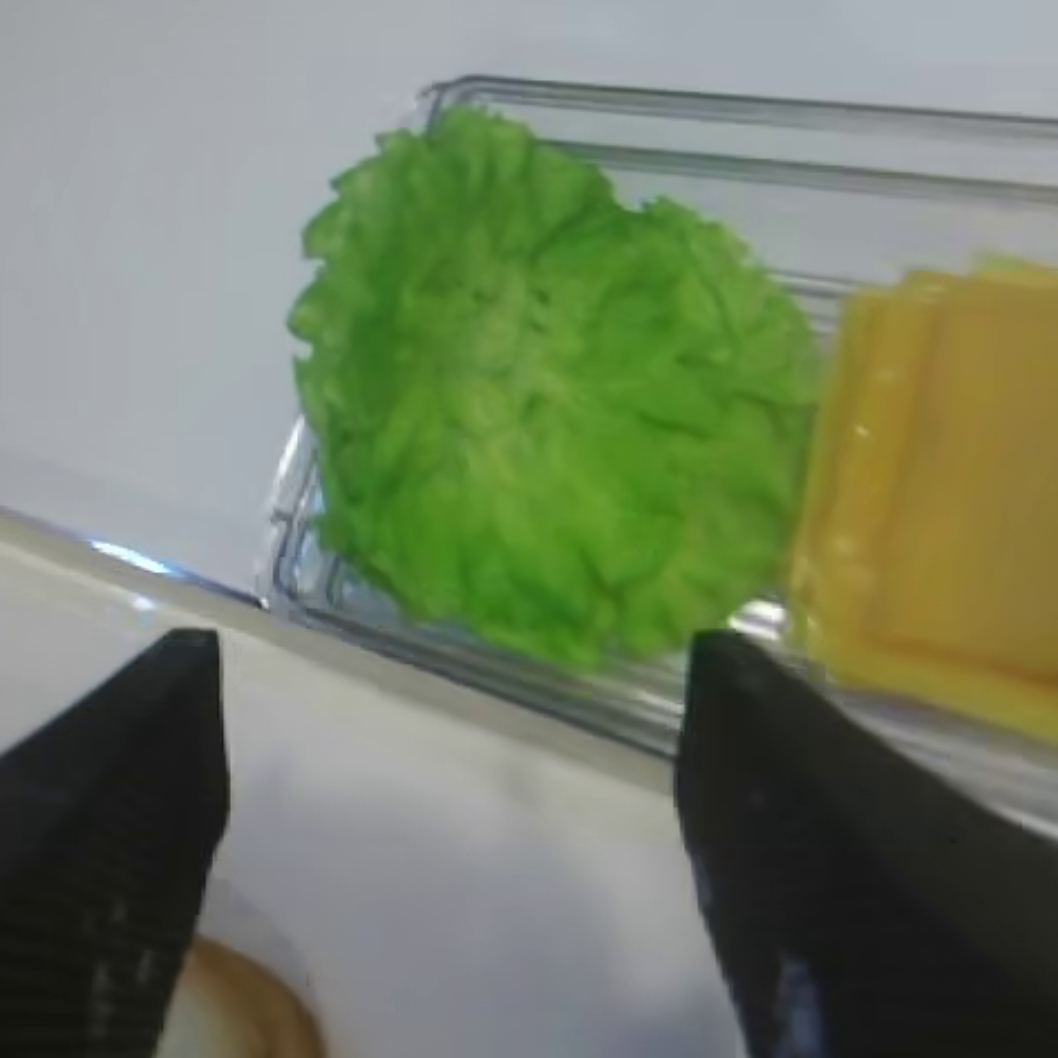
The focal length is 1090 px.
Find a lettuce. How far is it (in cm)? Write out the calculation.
Pixel: (555, 381)
Edges: (292, 313), (798, 478)
Apparent span = sqrt((798 - 292)^2 + (478 - 313)^2) = 532 px
True span ≈ 11.9 cm
Distance from the camera = focal length * true span / apparent span = 1090 * 11.9 / 532 = 24.4 cm
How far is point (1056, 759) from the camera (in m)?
0.214
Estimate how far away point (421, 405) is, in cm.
24.4
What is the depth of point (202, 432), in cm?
35.3
